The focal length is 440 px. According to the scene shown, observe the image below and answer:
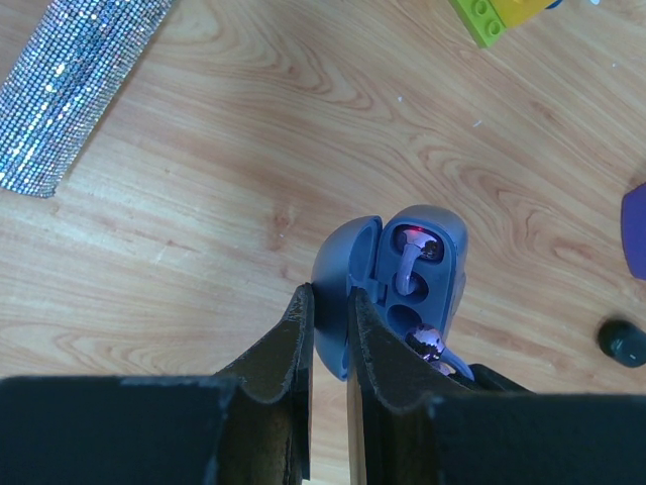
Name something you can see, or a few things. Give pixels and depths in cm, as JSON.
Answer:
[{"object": "table", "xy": [204, 202], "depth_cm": 27.3}, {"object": "open case", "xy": [431, 265], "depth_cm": 13.8}]

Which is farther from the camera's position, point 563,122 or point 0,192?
point 563,122

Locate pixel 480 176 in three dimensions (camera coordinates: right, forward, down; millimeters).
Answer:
(119, 325, -50)

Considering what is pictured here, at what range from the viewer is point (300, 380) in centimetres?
7.9

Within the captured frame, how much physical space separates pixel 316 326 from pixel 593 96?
316 millimetres

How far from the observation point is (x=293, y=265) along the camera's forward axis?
303 mm

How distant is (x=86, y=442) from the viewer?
32 millimetres

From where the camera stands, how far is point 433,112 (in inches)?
11.73

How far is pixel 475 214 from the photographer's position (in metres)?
0.334

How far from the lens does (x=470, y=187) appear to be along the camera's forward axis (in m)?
0.325

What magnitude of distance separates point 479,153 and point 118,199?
24.6 centimetres

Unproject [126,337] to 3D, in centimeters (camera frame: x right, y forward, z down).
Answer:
(-12.7, 28.5, 6.2)

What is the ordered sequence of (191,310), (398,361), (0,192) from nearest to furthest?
(398,361), (0,192), (191,310)

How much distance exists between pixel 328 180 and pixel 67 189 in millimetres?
154

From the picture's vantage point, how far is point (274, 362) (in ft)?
0.277

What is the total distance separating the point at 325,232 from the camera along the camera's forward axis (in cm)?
30.3

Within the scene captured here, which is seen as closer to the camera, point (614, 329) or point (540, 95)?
point (540, 95)

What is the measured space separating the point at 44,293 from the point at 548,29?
375mm
